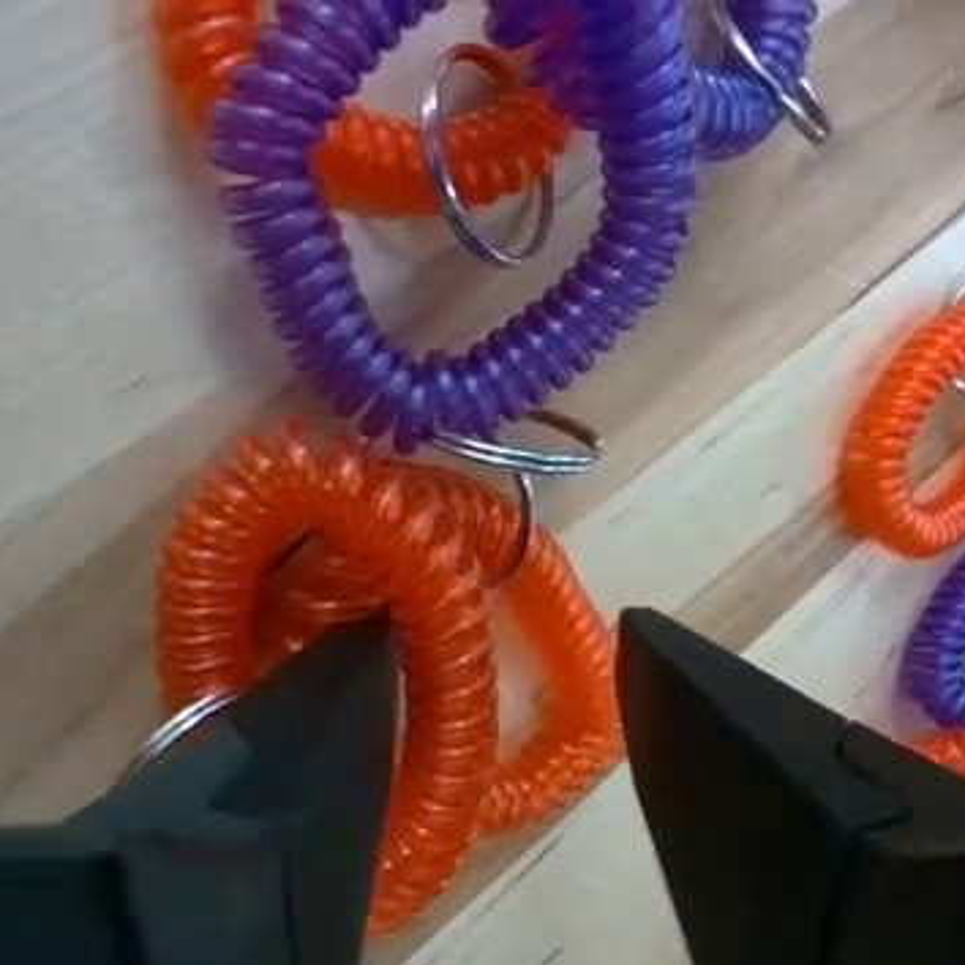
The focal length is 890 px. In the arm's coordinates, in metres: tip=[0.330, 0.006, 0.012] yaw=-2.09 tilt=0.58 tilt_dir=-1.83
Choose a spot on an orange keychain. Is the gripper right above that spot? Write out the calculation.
Orange keychain: at (478, 669)
Spot straight below the gripper: (502, 643)
Offset right in the picture ≈ -0.010 m
Offset up in the picture ≈ 0.002 m
Picture right, in the arm's axes = (cos(yaw), sin(yaw)) = (cos(-2.09), sin(-2.09)) = (-0.496, -0.868)
Picture up, in the arm's axes = (-sin(yaw), cos(yaw)) = (0.868, -0.496)
Move = offset right * picture right + offset up * picture up = -0.010 * (-0.496, -0.868) + 0.002 * (0.868, -0.496) = (0.007, 0.008) m
Target = tip + move = (0.330, 0.006) + (0.007, 0.008) = (0.337, 0.014) m
Distance to move = sqrt(0.007^2 + 0.008^2) = 0.011 m
Lined up (within 0.02 m)? 0.011 < 0.02, so yes
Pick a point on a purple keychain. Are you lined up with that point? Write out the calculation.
Purple keychain: at (611, 260)
Spot straight below the gripper: (502, 643)
Offset right in the picture ≈ 0.001 m
Offset up in the picture ≈ 0.047 m
Picture right, in the arm's axes = (cos(yaw), sin(yaw)) = (cos(-2.09), sin(-2.09)) = (-0.496, -0.868)
Picture up, in the arm's axes = (-sin(yaw), cos(yaw)) = (0.868, -0.496)
Move = offset right * picture right + offset up * picture up = 0.001 * (-0.496, -0.868) + 0.047 * (0.868, -0.496) = (0.040, -0.024) m
Target = tip + move = (0.330, 0.006) + (0.040, -0.024) = (0.370, -0.018) m
Distance to move = sqrt(0.040^2 + (-0.024)^2) = 0.047 m
Lined up (within 0.02 m)? 0.047 >= 0.02, so no
